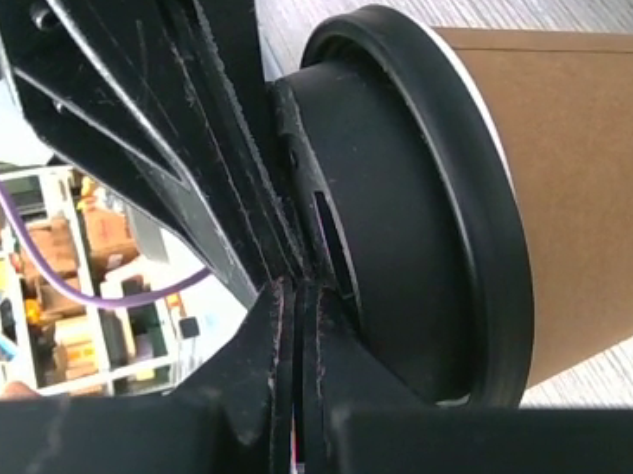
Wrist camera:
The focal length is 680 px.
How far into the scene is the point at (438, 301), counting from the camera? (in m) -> 0.110 m.
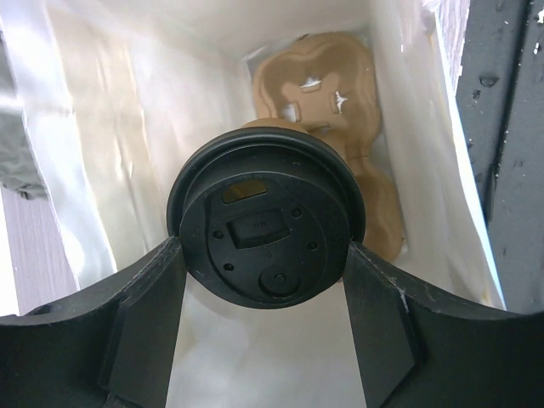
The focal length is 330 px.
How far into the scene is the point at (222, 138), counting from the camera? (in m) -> 0.134 m.
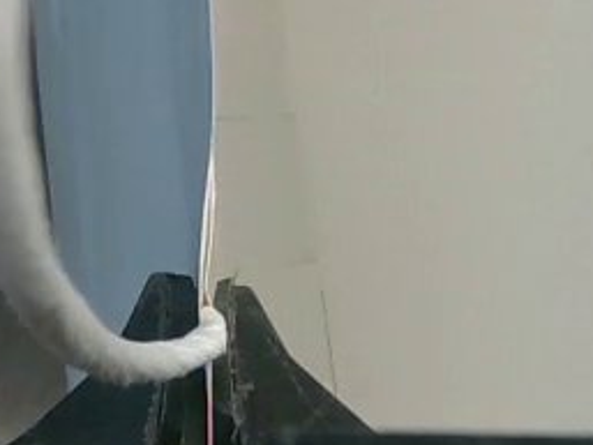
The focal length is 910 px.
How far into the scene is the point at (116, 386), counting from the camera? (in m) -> 0.095 m.
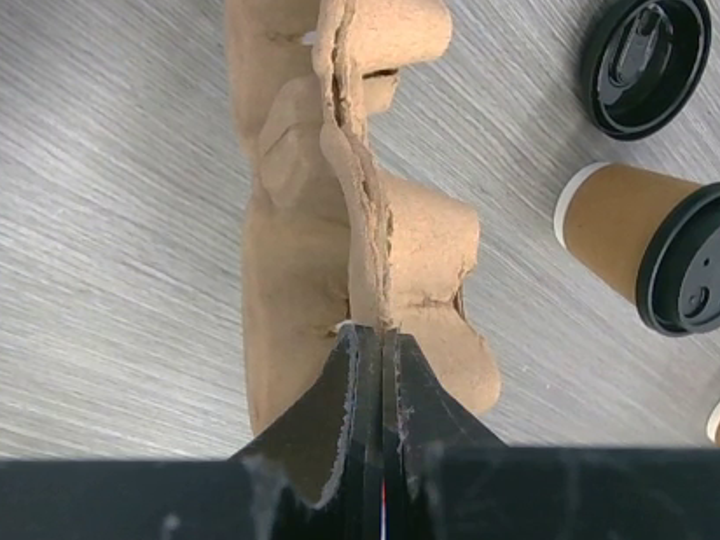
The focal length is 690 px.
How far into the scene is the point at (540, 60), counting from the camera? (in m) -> 0.368 m.
